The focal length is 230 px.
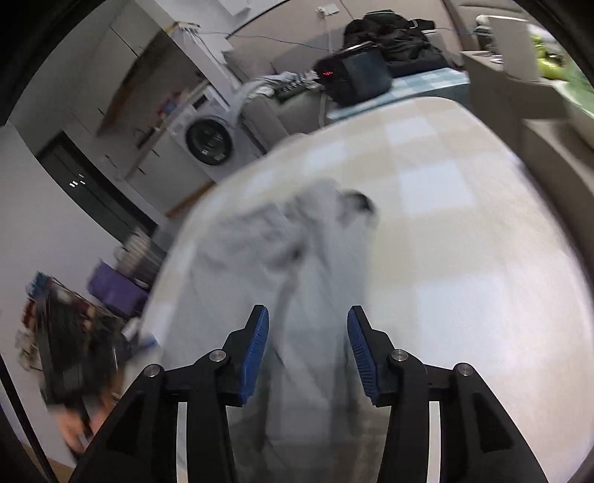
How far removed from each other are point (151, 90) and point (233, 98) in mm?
1649

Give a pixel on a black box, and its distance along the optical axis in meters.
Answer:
[352, 76], 0.580 meters

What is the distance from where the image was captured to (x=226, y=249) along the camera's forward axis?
11.61 inches

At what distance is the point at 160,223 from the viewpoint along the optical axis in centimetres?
277.6

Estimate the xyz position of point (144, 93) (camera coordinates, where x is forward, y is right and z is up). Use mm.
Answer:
(1666, -1955, 1970)

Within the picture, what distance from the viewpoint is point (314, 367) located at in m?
0.149

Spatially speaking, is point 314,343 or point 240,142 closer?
point 314,343

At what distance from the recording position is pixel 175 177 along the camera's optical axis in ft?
7.196

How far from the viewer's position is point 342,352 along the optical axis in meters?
0.149

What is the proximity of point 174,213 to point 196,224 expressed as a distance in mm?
2782

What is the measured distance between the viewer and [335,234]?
0.699 feet

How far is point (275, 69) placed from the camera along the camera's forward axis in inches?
57.90

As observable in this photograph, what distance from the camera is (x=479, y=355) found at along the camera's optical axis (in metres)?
0.108

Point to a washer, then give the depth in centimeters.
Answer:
(208, 139), 173.2 centimeters

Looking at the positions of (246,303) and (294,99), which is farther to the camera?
(294,99)

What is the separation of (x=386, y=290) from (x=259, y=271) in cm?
13.1

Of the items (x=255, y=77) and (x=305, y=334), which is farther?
(x=255, y=77)

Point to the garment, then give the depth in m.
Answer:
(316, 267), 0.200 m

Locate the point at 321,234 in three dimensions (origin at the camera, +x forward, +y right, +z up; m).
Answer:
(0.219, 0.014, 0.021)

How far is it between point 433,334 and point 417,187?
0.151 meters
